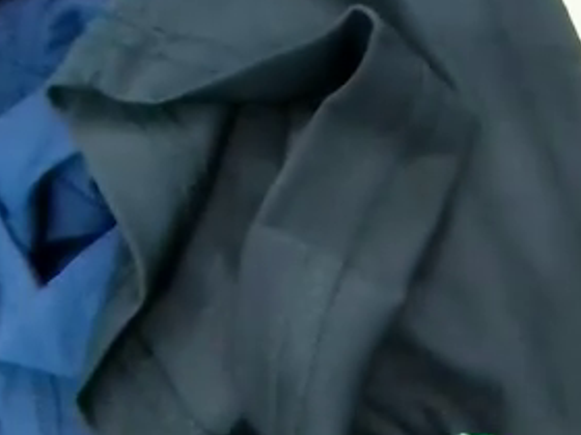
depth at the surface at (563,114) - 0.167 m
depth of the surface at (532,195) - 0.152 m
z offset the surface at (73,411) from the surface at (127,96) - 0.023 m
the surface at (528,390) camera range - 0.140 m
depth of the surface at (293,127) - 0.152 m
